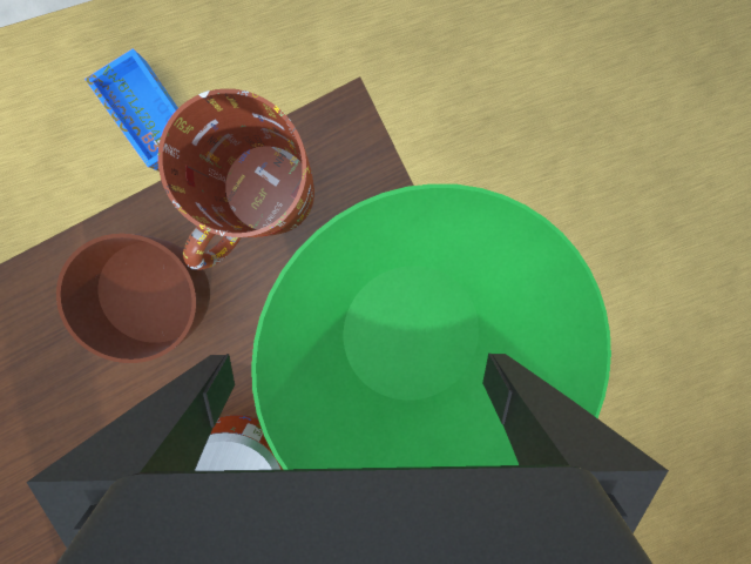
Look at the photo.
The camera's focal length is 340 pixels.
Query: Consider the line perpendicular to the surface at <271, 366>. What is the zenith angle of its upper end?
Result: 66°
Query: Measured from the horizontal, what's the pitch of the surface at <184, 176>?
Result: 89°
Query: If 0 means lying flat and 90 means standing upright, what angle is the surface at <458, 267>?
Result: 54°
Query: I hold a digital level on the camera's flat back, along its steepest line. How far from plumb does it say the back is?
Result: 82°
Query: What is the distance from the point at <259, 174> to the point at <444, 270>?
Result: 16 cm
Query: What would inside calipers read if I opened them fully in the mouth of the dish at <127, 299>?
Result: 8 cm
